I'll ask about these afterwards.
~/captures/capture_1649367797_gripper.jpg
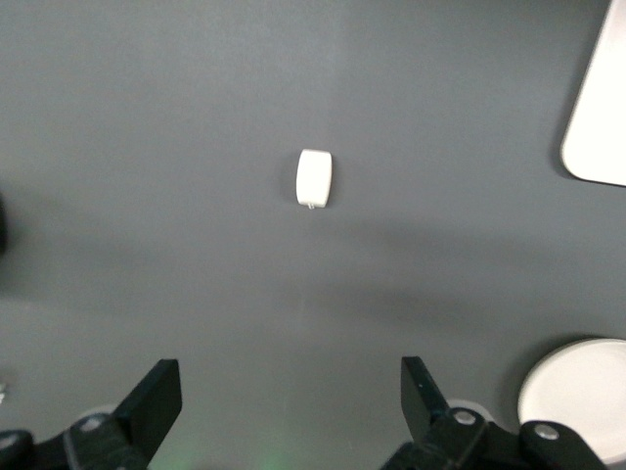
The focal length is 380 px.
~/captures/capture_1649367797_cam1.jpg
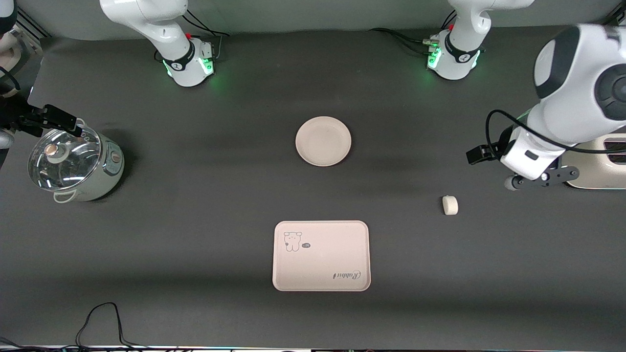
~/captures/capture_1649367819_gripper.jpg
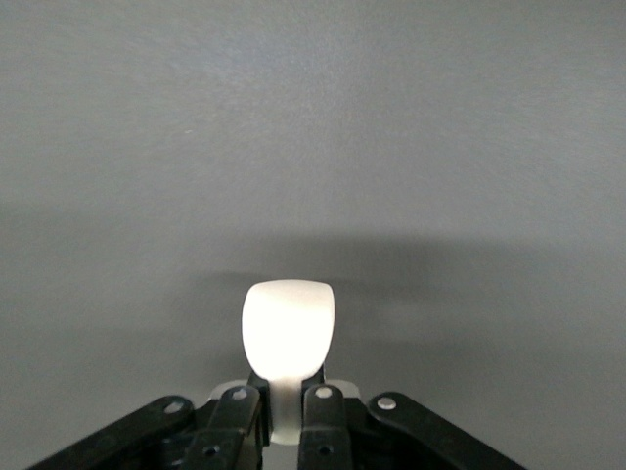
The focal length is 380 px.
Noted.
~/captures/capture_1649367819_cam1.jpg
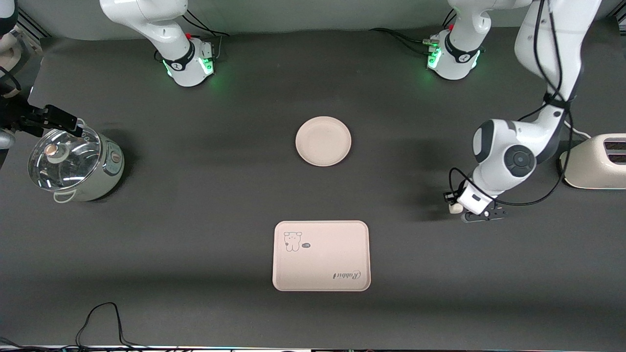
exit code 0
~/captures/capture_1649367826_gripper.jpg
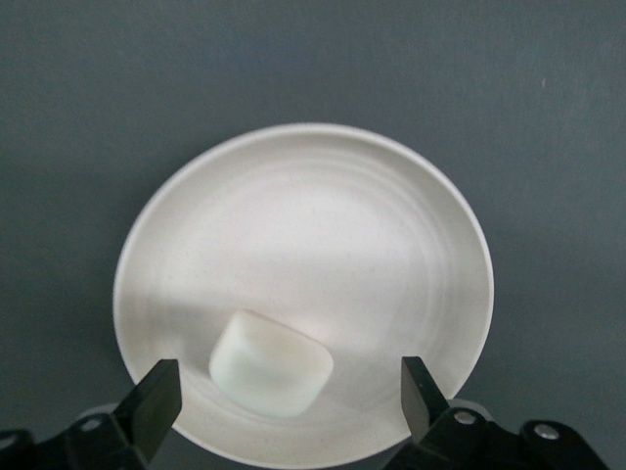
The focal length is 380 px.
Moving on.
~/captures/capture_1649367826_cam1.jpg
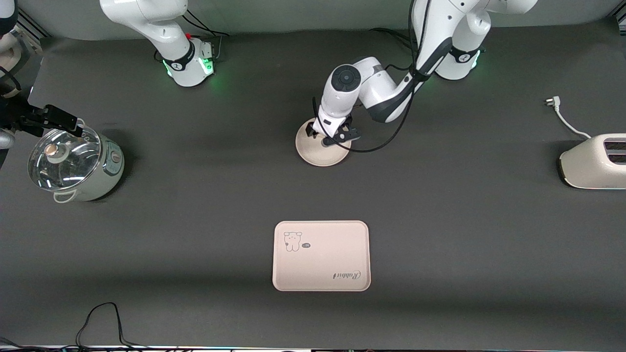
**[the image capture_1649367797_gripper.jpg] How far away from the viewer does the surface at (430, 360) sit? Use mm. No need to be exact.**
Approximately 526mm

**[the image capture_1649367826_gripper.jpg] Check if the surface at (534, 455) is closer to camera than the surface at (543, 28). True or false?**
True

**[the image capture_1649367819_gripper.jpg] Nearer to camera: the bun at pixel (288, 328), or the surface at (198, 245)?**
The bun at pixel (288, 328)

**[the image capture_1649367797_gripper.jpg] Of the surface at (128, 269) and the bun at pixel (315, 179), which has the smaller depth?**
The bun at pixel (315, 179)

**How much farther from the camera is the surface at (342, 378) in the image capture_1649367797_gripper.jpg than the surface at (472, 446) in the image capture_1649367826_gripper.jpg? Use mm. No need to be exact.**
447mm

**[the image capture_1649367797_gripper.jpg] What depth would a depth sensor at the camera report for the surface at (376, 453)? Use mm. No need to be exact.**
Approximately 579mm

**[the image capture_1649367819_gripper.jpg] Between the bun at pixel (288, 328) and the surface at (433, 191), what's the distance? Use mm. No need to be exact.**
Approximately 102mm

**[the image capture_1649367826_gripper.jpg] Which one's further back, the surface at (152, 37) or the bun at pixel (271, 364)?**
The bun at pixel (271, 364)

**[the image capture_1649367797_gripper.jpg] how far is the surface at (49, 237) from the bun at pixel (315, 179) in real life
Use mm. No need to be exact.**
Approximately 365mm

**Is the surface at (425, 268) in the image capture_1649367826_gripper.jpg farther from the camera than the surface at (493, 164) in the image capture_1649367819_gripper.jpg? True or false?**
True

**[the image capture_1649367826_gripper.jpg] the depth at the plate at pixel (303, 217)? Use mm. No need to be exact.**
Approximately 206mm

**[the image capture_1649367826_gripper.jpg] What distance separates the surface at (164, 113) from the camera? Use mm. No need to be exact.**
Approximately 190mm

